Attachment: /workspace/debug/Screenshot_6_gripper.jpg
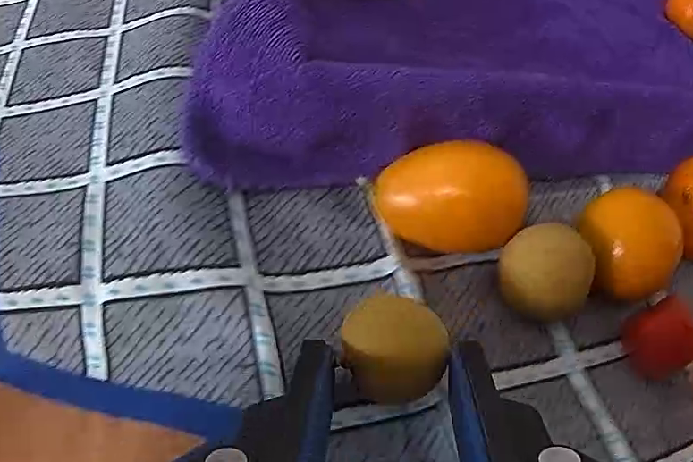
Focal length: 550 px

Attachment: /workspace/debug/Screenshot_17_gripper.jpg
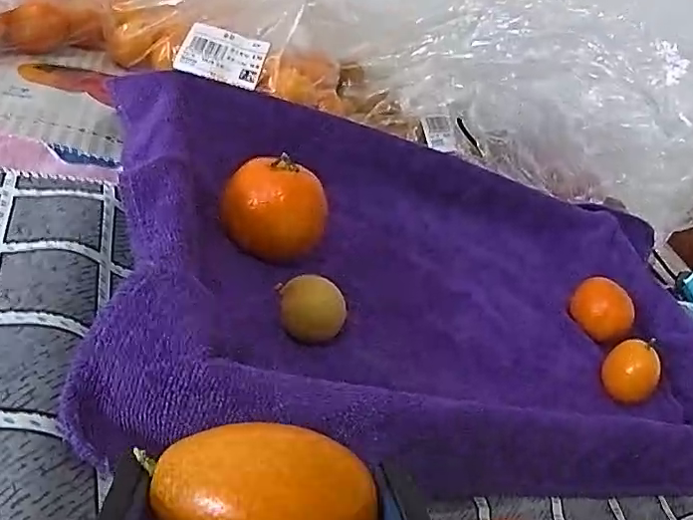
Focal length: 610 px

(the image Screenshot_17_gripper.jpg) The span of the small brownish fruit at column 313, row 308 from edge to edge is 2.3 centimeters.
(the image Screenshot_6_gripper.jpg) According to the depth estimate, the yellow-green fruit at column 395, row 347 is 11.1 centimeters from the camera.
